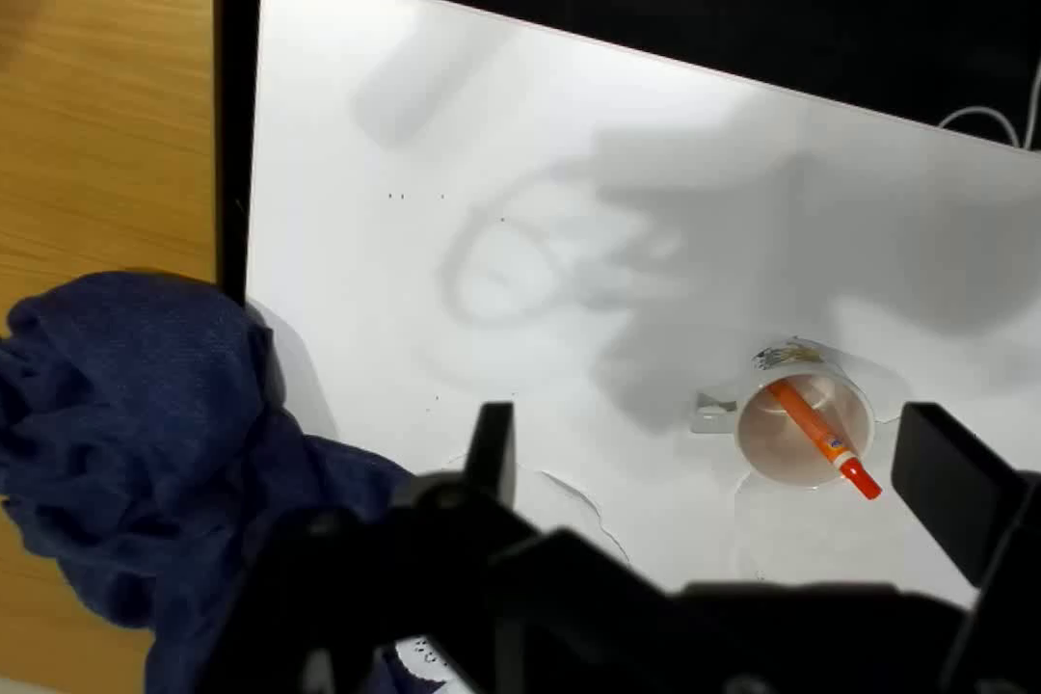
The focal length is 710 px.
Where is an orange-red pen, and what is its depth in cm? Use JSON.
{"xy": [802, 413], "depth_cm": 50.8}
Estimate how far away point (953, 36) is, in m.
1.234
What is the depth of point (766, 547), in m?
0.638
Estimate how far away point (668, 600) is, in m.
0.086
